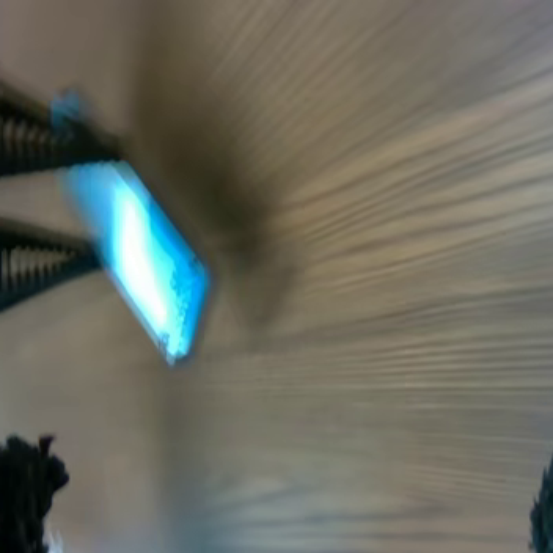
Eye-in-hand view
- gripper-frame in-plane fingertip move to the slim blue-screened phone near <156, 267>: 73 mm to the left, 28 mm down
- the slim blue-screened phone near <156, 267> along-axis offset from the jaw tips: 161 mm
